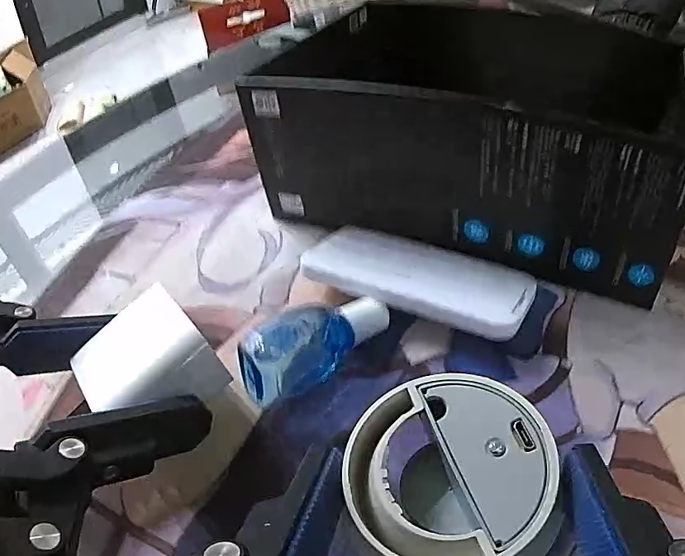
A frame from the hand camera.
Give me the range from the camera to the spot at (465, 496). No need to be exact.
Estimated at 97 millimeters.
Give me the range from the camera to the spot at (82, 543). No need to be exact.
Estimated at 145 millimeters.
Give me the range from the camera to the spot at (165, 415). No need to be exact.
Estimated at 131 millimeters.
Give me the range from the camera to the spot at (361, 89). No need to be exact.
Estimated at 171 millimeters.
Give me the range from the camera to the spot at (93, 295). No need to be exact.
Estimated at 234 millimeters.
